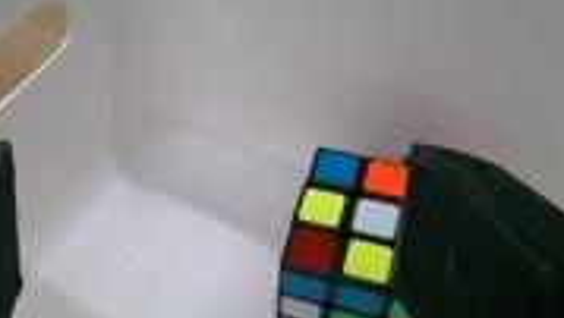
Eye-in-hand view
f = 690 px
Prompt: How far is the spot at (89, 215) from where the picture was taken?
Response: 31.9 cm

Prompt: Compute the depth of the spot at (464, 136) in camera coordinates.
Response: 27.2 cm

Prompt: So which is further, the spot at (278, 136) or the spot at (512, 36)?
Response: The spot at (278, 136)

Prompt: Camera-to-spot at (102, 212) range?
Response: 32.3 cm

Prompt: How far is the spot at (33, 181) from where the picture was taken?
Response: 28.4 cm

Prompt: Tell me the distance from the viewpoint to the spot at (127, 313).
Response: 29.1 cm

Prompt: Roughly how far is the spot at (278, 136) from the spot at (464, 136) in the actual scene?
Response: 8.7 cm

